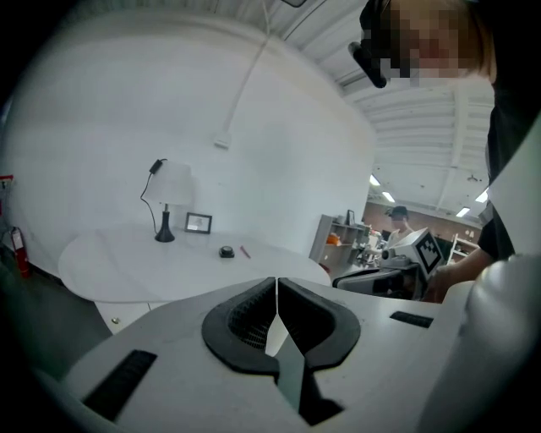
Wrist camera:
1. How far apart are the table at (169, 262) and the red pen at (243, 251) in real space, point to point?
I'd say 13.9 inches.
2. Determine whether the red pen at (243, 251) is positioned at a distance of less than 20 inches from the camera. Answer yes or no.
No
3. camera to point (356, 252) distance pls
Maybe 60.2 inches.
4. What's the length of the vector from point (192, 201) to point (368, 236)?
They're about 152.0 inches apart.
